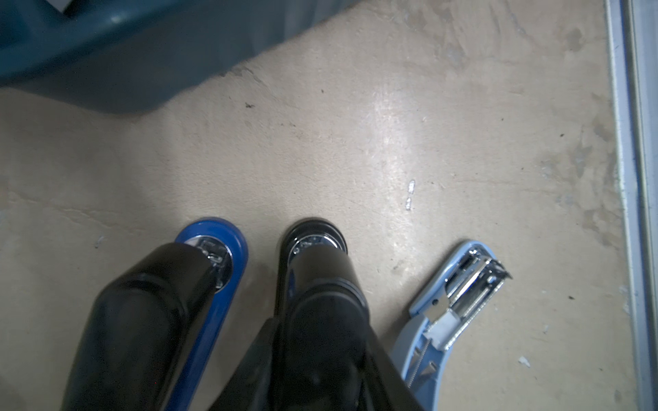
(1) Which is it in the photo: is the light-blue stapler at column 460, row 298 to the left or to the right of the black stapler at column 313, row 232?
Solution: right
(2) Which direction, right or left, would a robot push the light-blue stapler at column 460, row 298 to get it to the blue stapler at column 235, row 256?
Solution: left
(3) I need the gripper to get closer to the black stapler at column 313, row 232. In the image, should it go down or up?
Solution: up
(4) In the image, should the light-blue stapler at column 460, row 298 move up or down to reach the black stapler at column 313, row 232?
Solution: up
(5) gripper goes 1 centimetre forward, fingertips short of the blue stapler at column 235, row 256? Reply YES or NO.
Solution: YES
